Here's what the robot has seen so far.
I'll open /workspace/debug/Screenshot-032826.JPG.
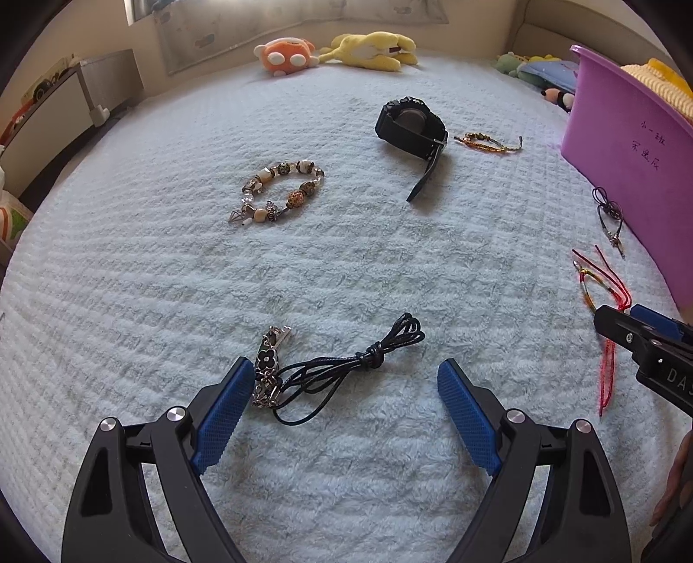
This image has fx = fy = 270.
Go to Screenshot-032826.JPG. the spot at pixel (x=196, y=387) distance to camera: 10.9 cm
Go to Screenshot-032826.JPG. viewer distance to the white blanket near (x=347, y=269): 14.5 cm
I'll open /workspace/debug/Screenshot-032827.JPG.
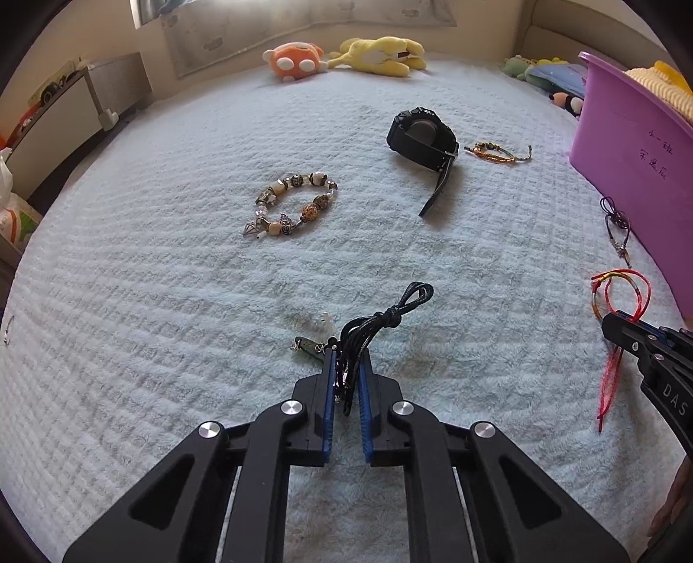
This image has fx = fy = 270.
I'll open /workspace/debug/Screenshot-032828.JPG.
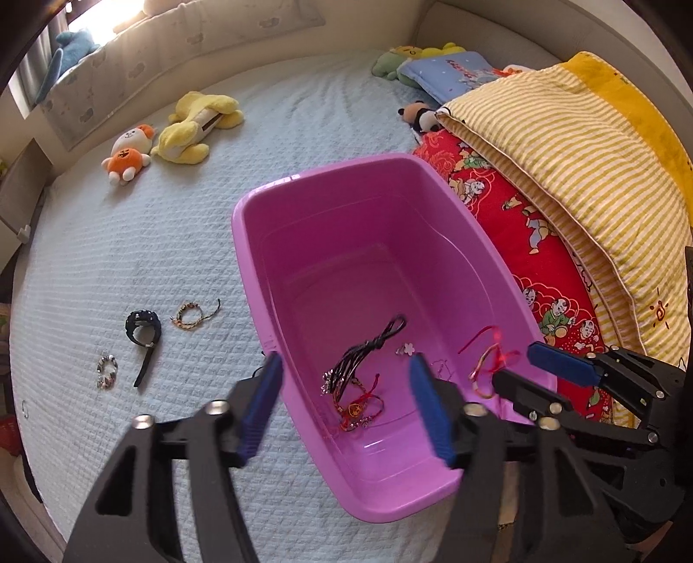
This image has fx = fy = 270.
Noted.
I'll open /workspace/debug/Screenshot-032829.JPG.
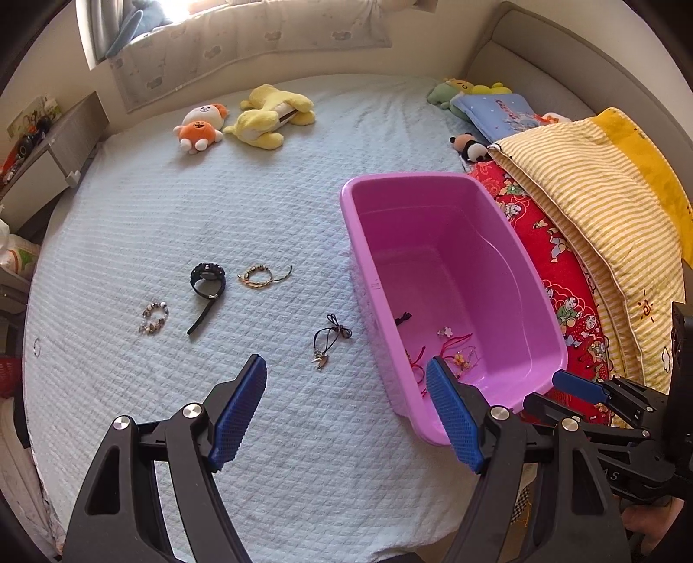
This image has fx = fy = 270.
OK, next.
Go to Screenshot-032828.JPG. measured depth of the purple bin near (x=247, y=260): 23.5 cm
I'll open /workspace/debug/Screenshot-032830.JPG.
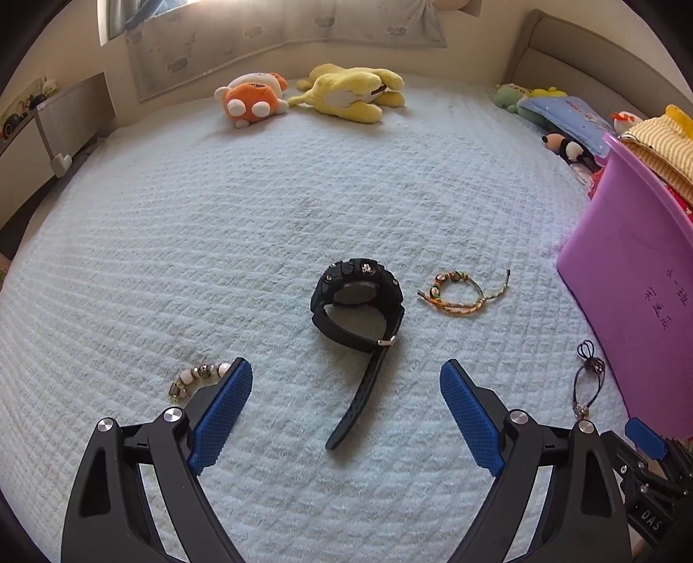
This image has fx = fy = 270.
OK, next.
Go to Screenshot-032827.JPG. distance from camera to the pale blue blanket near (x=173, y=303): 14.8 cm
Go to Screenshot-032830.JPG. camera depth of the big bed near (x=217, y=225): 26.0 cm
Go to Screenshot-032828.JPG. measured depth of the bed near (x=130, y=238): 43.0 cm
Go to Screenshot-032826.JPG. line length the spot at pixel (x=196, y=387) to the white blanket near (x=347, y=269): 10.1 cm
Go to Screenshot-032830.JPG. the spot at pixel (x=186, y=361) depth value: 17.7 cm
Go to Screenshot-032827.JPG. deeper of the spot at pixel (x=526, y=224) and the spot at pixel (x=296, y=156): The spot at pixel (x=296, y=156)
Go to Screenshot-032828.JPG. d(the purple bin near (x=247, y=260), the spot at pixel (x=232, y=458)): 19.7 cm
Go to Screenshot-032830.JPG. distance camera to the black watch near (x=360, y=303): 20.8 cm
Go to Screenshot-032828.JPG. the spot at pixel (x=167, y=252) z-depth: 42.5 cm
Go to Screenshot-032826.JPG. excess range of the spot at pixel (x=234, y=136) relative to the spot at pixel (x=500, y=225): 8.5 cm
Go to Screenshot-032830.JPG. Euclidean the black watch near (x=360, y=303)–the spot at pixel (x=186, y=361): 14.8 cm
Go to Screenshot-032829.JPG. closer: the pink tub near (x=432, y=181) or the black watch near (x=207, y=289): The pink tub
